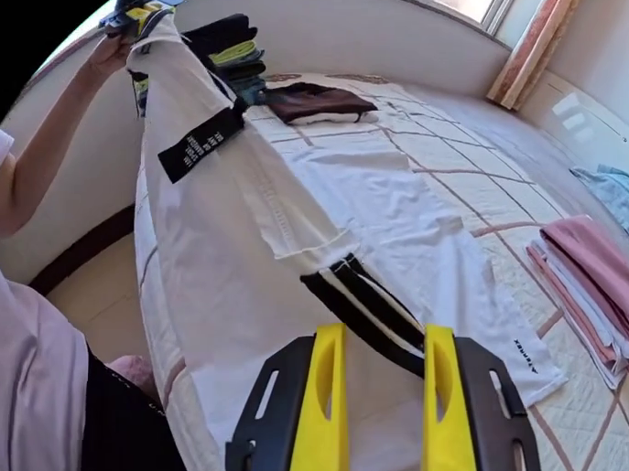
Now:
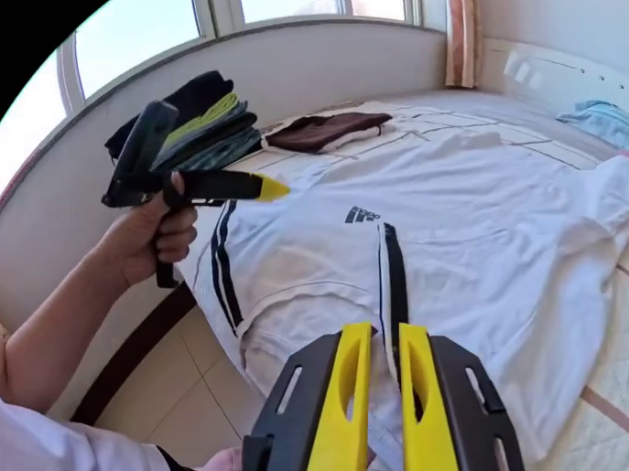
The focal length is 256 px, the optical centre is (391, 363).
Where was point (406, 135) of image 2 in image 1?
[375, 130]
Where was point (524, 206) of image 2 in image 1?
[408, 232]
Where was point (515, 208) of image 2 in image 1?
[394, 232]
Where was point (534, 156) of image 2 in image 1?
[491, 191]
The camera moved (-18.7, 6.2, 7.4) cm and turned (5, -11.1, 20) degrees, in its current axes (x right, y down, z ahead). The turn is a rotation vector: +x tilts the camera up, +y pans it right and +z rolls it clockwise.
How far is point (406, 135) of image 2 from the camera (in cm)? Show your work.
In image 1: (375, 130)
Lens distortion: too large to triangulate
Estimated depth ≈ 56.4 cm
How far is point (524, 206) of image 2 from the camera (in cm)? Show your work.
In image 1: (408, 232)
Lens distortion: too large to triangulate
Estimated depth ≈ 34.9 cm
